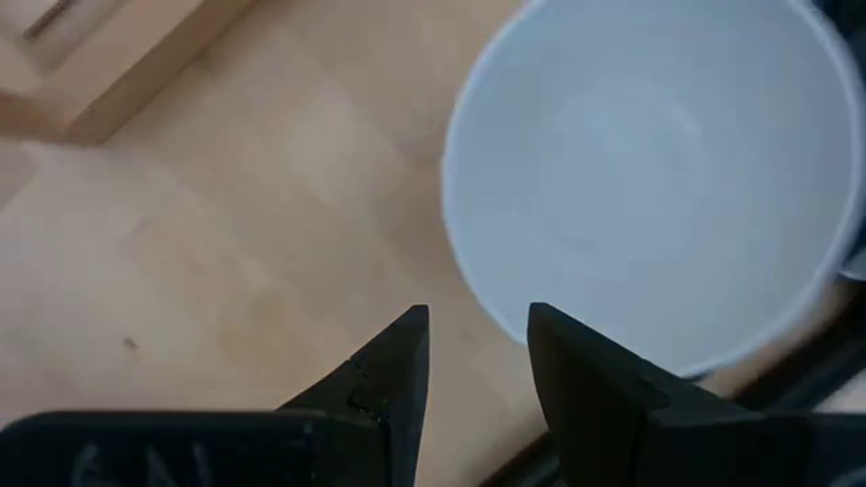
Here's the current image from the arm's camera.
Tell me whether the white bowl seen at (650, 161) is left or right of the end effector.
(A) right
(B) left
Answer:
A
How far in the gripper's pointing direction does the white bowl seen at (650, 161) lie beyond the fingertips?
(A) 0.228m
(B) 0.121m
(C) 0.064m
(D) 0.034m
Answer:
B
